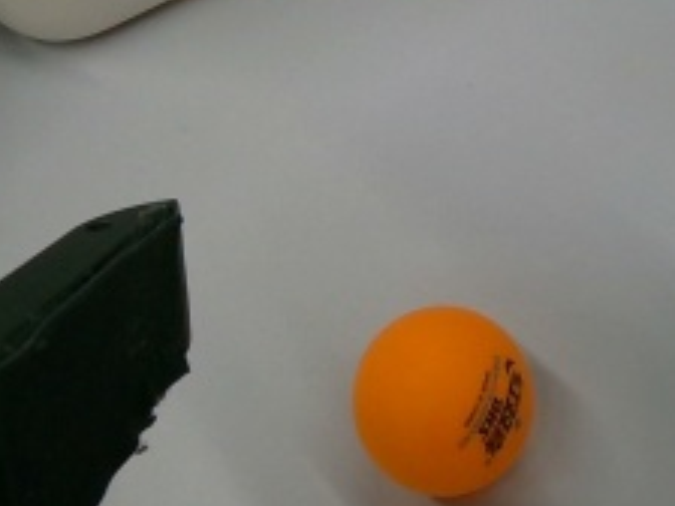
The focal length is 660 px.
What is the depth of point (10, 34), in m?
0.278
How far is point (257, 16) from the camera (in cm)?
27.5
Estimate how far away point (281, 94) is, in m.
0.242
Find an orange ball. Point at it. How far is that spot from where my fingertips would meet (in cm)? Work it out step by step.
Where the fingertips would meet: pixel (490, 221), depth ≈ 11.2 cm
Orange ball: pixel (441, 377), depth ≈ 13.0 cm
Forward = object depth - fingertip depth = 13.0 - 11.2 = 1.8 cm
Right of the fingertips ≈ -0.8 cm
Down from the fingertips ≈ 3.2 cm
Straight-line distance = sqrt(forward^2 + right^2 + down^2) = sqrt(1.8^2 + (-0.8)^2 + 3.2^2) = 3.8 cm
